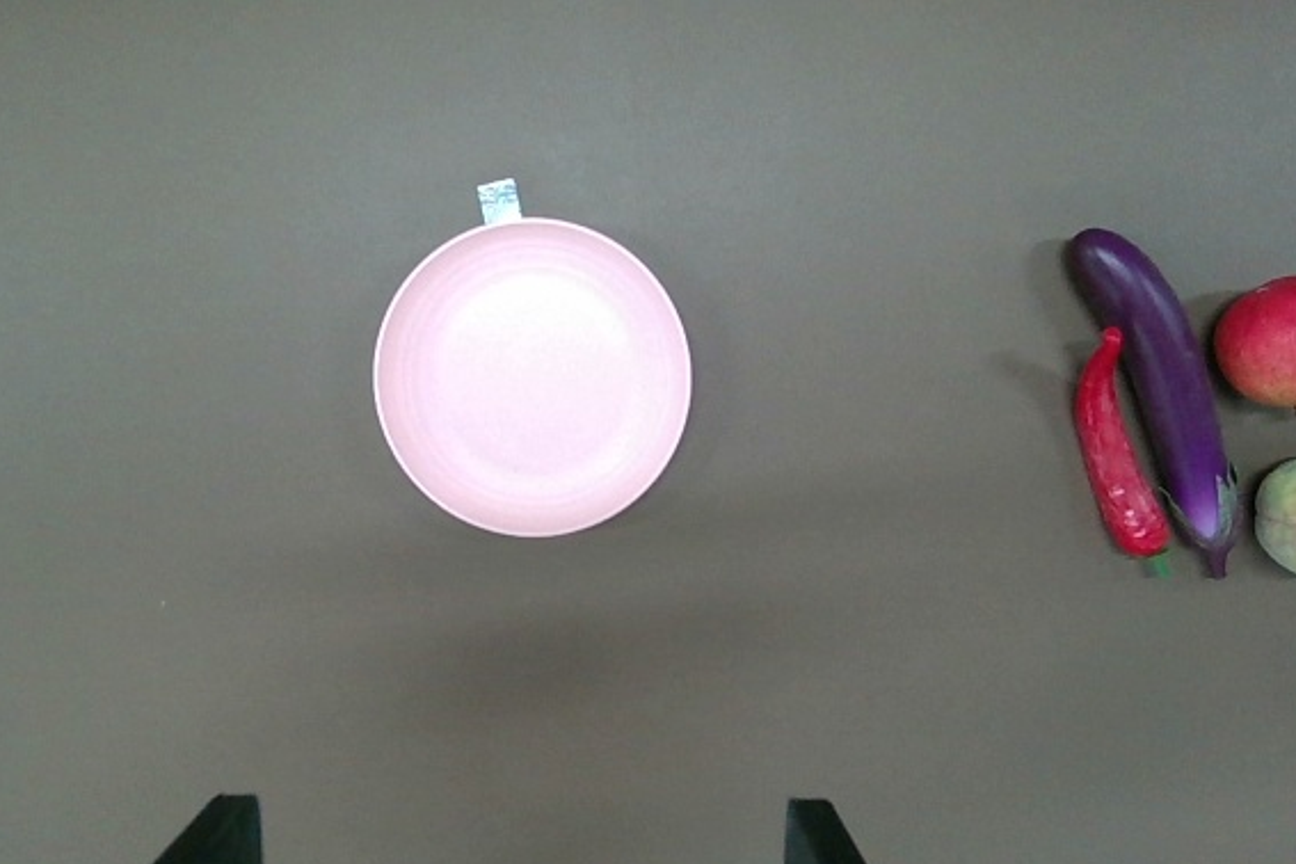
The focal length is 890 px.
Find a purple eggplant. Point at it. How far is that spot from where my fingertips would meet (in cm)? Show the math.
Where the fingertips would meet: at (527, 818), depth ~ 16.4 cm
Purple eggplant: at (1128, 291), depth ~ 54.2 cm
Ahead = object depth - fingertip depth = 54.2 - 16.4 = 37.8 cm
Right of the fingertips ~ 34.7 cm
Down from the fingertips ~ -18.1 cm
Distance = sqrt(ahead**2 + right**2 + down**2) = sqrt(37.8**2 + 34.7**2 + (-18.1)**2) = 54.4 cm
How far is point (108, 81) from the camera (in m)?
0.549
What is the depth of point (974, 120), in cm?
55.6
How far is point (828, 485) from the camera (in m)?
0.592
